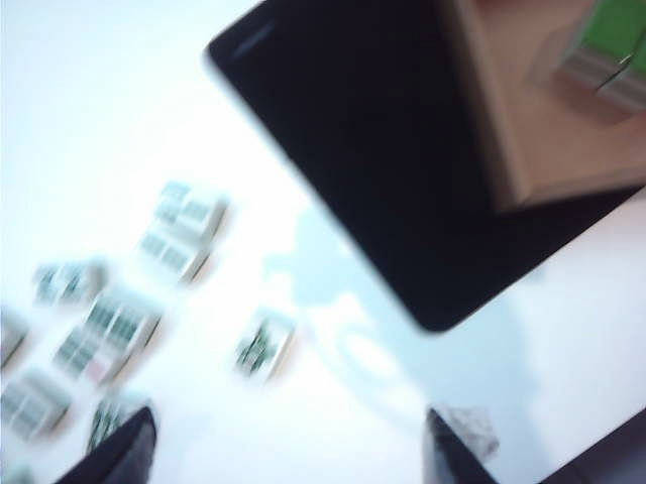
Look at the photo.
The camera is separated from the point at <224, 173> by 35.9 cm.
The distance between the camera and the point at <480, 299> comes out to 32.9 cm.
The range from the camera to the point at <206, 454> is 34.5 cm.
